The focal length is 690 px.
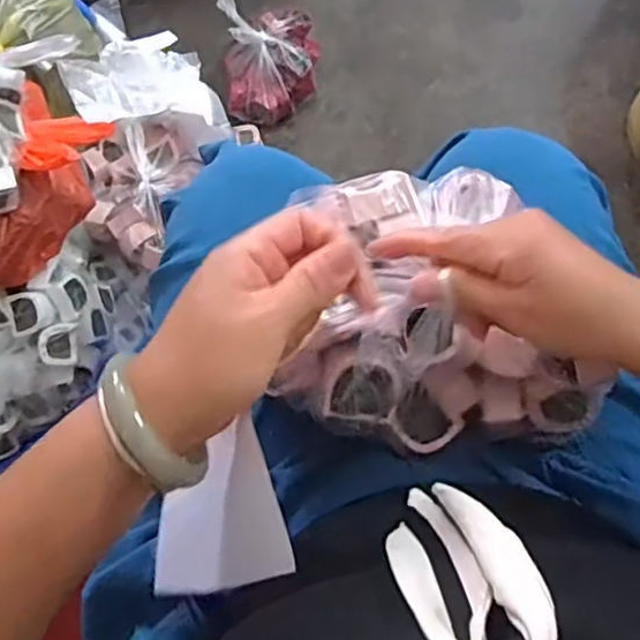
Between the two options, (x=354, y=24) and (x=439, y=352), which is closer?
(x=439, y=352)

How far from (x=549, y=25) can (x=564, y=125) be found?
0.631 ft

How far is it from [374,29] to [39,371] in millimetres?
777

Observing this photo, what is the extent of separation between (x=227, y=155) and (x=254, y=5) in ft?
2.317

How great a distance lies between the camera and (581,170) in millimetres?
571

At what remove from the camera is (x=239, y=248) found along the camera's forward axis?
0.321 m

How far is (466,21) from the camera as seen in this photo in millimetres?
1147

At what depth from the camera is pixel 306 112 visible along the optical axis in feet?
3.676

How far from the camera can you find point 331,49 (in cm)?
112.8

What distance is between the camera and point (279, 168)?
1.921ft

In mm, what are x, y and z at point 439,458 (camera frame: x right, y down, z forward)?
(77, 84, 481)

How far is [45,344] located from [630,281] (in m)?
0.627

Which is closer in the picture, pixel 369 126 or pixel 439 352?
pixel 439 352

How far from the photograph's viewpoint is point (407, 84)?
3.720 feet

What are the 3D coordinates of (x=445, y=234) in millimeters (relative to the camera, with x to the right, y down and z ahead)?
(65, -48, 359)

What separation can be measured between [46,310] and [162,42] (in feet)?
1.398

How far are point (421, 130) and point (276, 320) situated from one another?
35.59 inches

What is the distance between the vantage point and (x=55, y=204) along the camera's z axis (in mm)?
731

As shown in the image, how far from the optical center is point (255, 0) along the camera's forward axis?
1152 millimetres

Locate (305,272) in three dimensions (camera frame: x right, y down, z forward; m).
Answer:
(-0.008, -0.025, 0.323)
